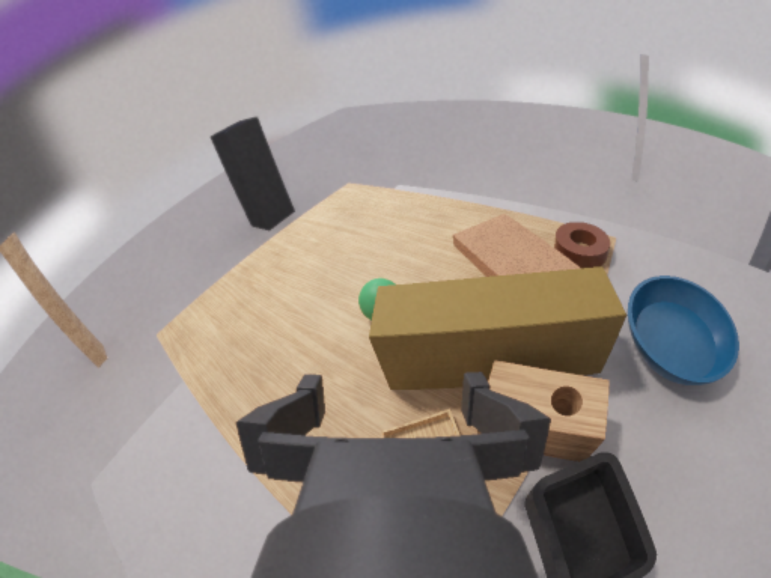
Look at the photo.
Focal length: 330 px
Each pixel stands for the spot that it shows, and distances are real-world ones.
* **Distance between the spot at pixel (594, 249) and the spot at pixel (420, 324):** 22.8 cm
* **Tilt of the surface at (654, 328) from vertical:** 90°
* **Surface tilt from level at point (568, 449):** 90°
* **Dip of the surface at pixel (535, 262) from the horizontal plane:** 0°
